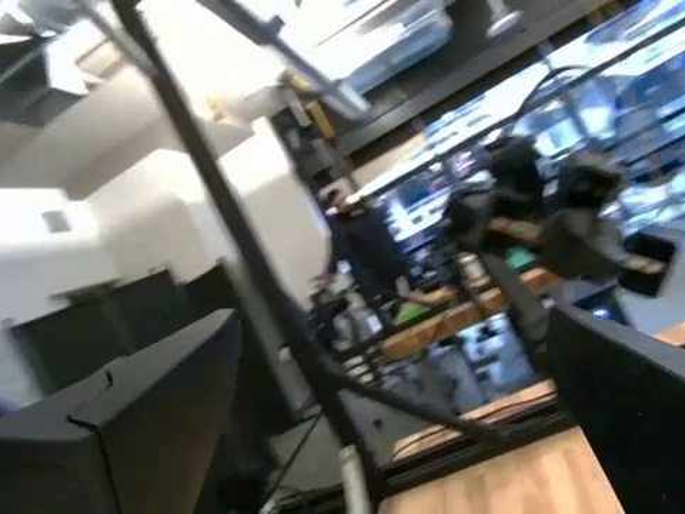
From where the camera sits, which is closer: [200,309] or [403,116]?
[200,309]

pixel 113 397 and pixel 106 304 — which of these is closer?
pixel 113 397

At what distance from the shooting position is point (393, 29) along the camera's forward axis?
153.90 inches

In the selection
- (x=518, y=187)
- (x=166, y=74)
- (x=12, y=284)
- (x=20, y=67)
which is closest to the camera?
(x=518, y=187)

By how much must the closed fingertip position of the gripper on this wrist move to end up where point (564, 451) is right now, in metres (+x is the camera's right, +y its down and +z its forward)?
(0.299, 0.258, 0.534)

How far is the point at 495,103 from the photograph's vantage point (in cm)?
435.8

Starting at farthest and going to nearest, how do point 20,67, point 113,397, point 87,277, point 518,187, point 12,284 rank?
point 87,277
point 12,284
point 20,67
point 518,187
point 113,397

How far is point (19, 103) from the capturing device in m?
2.295

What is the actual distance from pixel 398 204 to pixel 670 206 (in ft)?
8.283

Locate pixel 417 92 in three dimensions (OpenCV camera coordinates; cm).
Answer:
(72.2, -158.1, 442.2)

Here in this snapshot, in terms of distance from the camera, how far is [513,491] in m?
0.624

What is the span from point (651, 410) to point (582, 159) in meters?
0.405

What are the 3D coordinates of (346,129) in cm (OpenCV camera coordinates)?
(4.0, -128.0, 465.9)

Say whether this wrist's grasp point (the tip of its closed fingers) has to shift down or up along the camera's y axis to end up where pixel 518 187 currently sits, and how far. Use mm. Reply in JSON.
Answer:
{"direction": "up", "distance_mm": 92}

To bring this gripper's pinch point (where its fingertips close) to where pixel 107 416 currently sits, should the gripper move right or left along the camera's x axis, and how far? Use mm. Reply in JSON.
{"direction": "left", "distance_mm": 46}

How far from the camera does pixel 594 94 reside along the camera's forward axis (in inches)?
164.44

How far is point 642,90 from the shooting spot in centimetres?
405.8

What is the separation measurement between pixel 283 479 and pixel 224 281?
1.514 meters

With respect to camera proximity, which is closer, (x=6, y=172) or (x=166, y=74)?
(x=166, y=74)

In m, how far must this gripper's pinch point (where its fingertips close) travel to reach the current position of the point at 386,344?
1.791

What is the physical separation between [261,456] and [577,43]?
449.3cm

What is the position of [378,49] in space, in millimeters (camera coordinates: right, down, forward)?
(320, -1811, 4025)

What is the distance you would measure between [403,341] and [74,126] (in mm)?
3006

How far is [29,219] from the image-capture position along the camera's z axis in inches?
146.92

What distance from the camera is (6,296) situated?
332.3 centimetres

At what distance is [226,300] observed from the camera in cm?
367.7

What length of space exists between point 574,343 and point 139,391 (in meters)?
0.089
